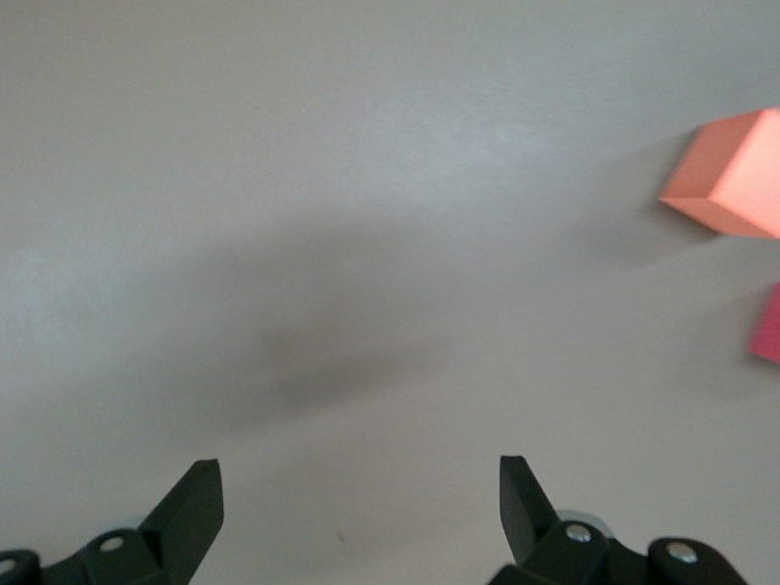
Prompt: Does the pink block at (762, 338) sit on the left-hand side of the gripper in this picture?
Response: no

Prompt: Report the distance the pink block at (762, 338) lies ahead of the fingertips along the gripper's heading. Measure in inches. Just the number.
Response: 8.0

